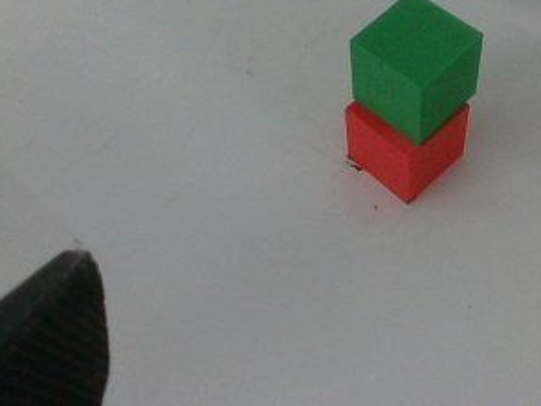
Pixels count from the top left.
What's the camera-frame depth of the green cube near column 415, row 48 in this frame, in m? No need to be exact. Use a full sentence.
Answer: The green cube near column 415, row 48 lies at roughly 0.41 meters from the camera.
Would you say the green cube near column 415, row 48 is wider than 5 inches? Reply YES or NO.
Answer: NO
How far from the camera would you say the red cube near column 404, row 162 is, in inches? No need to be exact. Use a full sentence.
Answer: From the lens, the red cube near column 404, row 162 is about 18 inches away.
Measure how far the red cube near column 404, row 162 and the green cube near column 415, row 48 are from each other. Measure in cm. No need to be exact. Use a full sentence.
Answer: Taking depth into account, the red cube near column 404, row 162 and the green cube near column 415, row 48 are 7 centimeters apart.
